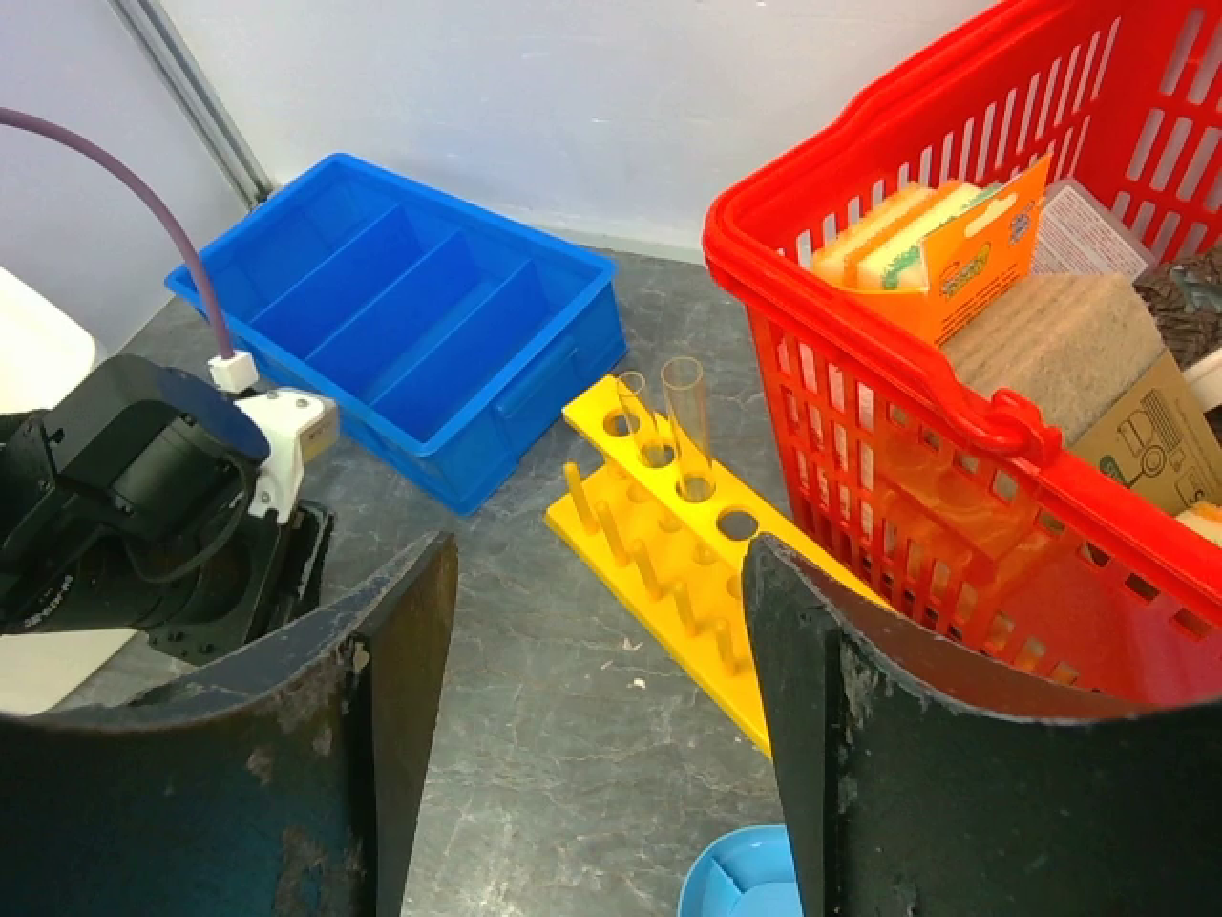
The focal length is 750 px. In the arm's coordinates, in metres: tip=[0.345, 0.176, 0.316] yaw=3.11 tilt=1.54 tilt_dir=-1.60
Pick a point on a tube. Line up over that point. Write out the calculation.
Tube: at (680, 373)
Spot straight below the gripper: (709, 845)
Gap right in the image ~ 0.016 m, after correcting for the viewing angle (in raw pixels, the point is left of the landing spot)
Gap up in the image ~ 0.156 m
Image right, in the arm's axes = (cos(yaw), sin(yaw)) = (cos(3.11), sin(3.11)) = (-1.000, 0.032)
Image up, in the arm's axes = (-sin(yaw), cos(yaw)) = (-0.032, -1.000)
Move = gap right * image right + gap up * image up = 0.016 * (-1.000, 0.032) + 0.156 * (-0.032, -1.000) = (-0.021, -0.155) m
Goal = tip + move = (0.345, 0.176) + (-0.021, -0.155) = (0.324, 0.021) m
Length of the move = sqrt((-0.021)**2 + (-0.155)**2) = 0.156 m
Lined up before the move (within 0.02 m)? 0.156 >= 0.02, so no
